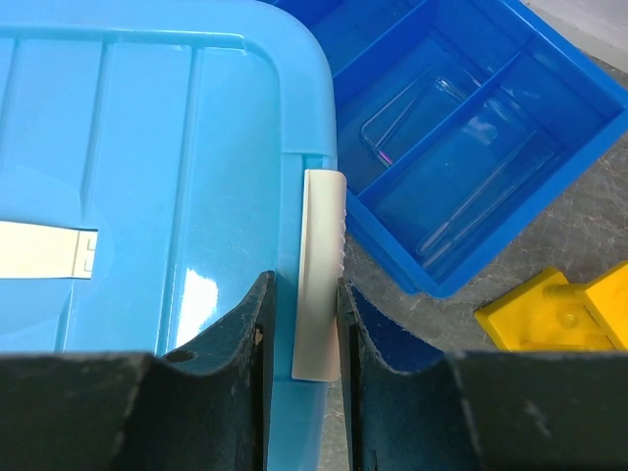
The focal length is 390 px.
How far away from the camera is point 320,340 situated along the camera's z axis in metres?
0.139

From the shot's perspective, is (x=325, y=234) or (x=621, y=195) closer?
(x=325, y=234)

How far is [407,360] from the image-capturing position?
70mm

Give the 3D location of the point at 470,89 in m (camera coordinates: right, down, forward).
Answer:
(0.144, -0.134, 0.348)

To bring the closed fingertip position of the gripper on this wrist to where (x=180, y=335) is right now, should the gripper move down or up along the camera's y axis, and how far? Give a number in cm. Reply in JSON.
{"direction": "down", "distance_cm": 2.3}

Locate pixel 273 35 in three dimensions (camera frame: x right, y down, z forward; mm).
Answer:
(-17, -88, 168)

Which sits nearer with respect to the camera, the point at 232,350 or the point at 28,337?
the point at 232,350

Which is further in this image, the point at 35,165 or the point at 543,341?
the point at 543,341

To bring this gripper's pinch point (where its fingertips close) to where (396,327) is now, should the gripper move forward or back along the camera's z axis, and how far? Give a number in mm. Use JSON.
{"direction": "back", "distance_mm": 56}

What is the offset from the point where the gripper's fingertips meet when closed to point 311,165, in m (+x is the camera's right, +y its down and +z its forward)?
(0.002, -0.046, 0.005)

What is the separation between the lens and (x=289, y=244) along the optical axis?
0.148 meters

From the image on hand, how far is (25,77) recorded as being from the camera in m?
0.177

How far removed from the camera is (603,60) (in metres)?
0.360

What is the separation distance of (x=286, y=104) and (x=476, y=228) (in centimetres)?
22.2

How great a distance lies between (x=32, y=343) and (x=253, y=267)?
0.100 m

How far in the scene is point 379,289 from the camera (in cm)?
32.8

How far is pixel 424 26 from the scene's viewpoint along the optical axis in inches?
13.20

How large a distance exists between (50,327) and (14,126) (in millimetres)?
93

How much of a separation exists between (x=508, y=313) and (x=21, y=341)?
0.317m

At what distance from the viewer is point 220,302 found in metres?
0.159

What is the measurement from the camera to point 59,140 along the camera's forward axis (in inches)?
6.78

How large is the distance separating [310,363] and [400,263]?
128mm

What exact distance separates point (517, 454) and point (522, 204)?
0.842 ft

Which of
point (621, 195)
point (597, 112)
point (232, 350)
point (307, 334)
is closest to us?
point (232, 350)

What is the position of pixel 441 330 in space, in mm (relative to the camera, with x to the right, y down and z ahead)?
(108, 78, 321)

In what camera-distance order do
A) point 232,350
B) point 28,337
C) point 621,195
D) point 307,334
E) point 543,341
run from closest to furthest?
point 232,350 < point 307,334 < point 28,337 < point 543,341 < point 621,195

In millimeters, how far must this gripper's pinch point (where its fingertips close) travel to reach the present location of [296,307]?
12
